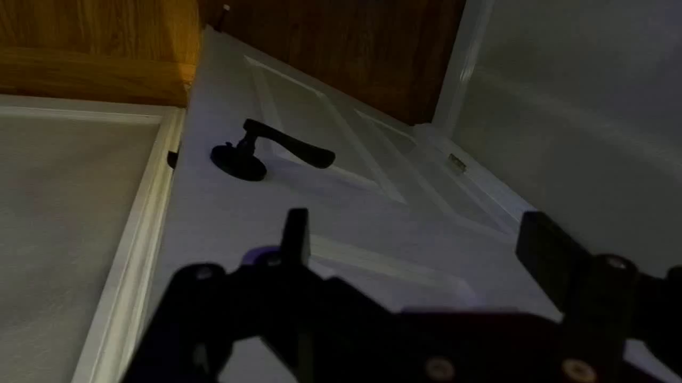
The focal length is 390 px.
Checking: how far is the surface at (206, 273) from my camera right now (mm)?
From the lens, the surface at (206, 273) is about 112 mm away.
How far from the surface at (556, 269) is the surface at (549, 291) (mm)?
The direct distance between the surface at (549, 291) and the surface at (556, 269) works out to 11 mm.
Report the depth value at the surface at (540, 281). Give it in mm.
The surface at (540, 281) is at a depth of 146 mm.
